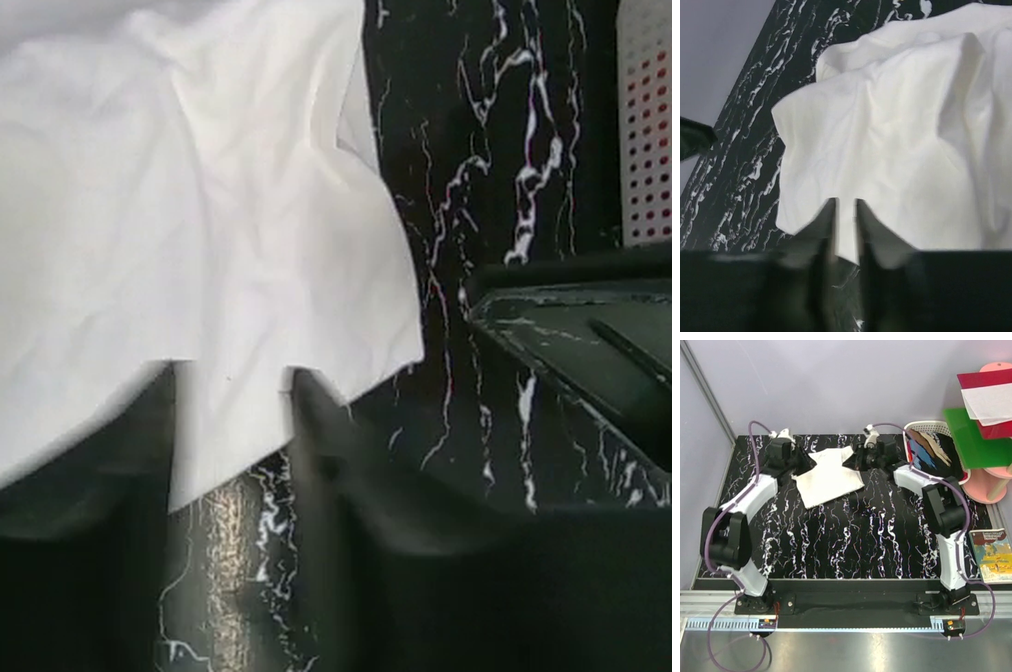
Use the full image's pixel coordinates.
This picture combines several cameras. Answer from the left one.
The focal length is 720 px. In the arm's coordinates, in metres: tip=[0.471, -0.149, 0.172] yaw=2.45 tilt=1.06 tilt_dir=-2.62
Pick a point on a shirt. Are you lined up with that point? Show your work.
Shirt: at (77, 212)
Where the gripper would land if lowered vertically: (68, 372)
Gap right in the picture ≈ -0.003 m
Gap up in the picture ≈ 0.052 m
Picture right, in the arm's axes = (cos(yaw), sin(yaw)) = (cos(2.45), sin(2.45)) = (-0.770, 0.638)
Picture up, in the arm's axes = (-sin(yaw), cos(yaw)) = (-0.638, -0.770)
Move = gap right × picture right + gap up × picture up = -0.003 × (-0.770, 0.638) + 0.052 × (-0.638, -0.770) = (-0.031, -0.042) m
New position = tip + move = (0.471, -0.149) + (-0.031, -0.042) = (0.440, -0.191) m
Length of the move = √((-0.031)² + (-0.042)²) = 0.052 m
Lined up (within 0.02 m)? 0.052 ≥ 0.02, so no
